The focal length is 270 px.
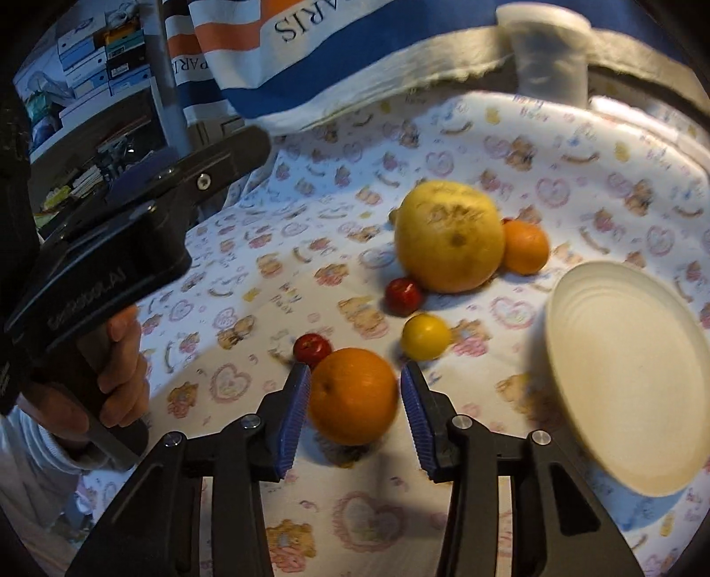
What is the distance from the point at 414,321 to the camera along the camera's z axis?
0.159 meters

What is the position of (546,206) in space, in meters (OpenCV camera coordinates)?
(0.193, -0.094, 0.214)

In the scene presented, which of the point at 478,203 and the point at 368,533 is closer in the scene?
the point at 368,533

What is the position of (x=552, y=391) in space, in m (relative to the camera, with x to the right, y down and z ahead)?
(0.121, 0.056, 0.127)

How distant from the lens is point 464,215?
0.517ft

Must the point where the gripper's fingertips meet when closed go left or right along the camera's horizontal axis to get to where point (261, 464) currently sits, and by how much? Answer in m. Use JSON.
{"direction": "left", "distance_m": 0.027}

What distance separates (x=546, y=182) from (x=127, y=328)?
34.7 cm

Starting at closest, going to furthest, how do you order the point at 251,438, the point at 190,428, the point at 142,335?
the point at 251,438
the point at 190,428
the point at 142,335

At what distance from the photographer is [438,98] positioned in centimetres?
22.0

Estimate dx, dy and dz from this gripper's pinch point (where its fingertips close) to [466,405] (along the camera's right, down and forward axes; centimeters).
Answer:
(6.2, 2.4, 0.8)

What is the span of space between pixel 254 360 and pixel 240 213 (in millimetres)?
360

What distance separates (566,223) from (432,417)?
0.832 feet

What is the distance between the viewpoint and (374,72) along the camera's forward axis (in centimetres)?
20.8

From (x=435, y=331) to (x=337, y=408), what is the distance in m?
0.073

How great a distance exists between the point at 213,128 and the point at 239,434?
1428mm

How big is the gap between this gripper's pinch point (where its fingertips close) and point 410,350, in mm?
42

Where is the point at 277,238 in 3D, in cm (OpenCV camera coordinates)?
(-9.6, -7.6, 32.0)

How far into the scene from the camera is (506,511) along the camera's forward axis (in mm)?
88

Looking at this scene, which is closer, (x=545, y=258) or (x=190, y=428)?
(x=190, y=428)

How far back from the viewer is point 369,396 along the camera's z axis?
11.2cm

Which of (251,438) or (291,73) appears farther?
(291,73)

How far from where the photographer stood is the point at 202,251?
1.176 feet

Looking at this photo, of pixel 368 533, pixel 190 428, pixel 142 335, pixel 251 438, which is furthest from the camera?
pixel 142 335

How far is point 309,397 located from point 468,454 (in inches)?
3.15

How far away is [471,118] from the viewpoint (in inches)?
8.29

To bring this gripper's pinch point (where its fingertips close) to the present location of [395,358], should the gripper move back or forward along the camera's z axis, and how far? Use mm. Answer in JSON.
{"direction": "forward", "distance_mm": 41}

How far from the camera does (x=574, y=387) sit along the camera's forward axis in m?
0.119
